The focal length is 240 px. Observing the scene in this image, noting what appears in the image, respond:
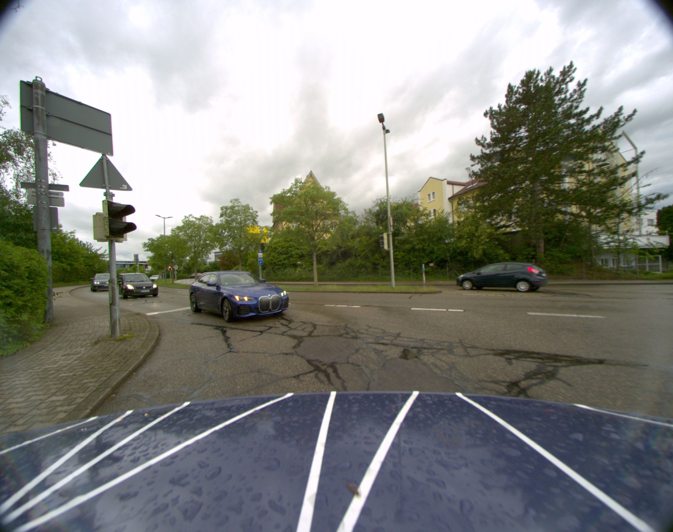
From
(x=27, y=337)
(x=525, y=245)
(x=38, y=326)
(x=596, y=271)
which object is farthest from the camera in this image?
(x=525, y=245)

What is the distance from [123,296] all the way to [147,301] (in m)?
2.02

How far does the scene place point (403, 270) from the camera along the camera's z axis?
23.0 meters

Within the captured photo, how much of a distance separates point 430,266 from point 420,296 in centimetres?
1273

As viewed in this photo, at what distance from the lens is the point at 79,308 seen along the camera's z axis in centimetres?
1077

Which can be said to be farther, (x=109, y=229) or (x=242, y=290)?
(x=242, y=290)

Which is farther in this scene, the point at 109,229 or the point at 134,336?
the point at 134,336

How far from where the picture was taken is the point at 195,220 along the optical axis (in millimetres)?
22964

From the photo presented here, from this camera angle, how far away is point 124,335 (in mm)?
5847

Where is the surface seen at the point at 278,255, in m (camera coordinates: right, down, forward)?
(-7.62, -1.38, 31.63)

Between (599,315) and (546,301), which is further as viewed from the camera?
(546,301)

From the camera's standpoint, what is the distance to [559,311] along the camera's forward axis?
650 cm

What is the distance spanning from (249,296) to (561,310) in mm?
8545

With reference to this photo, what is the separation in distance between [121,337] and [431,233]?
21.3 meters

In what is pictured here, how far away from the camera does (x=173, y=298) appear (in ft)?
47.0

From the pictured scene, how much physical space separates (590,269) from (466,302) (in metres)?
17.6

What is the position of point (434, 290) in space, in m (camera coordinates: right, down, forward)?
(4.55, 1.13, 11.40)

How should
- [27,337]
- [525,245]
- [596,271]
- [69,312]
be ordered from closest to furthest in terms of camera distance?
[27,337]
[69,312]
[596,271]
[525,245]

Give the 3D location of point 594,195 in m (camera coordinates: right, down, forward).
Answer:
(15.82, -4.29, 15.22)

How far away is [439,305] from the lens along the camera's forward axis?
8003 millimetres

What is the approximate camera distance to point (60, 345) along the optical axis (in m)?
5.17

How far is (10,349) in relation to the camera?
4457 mm

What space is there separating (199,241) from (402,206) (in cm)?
1899
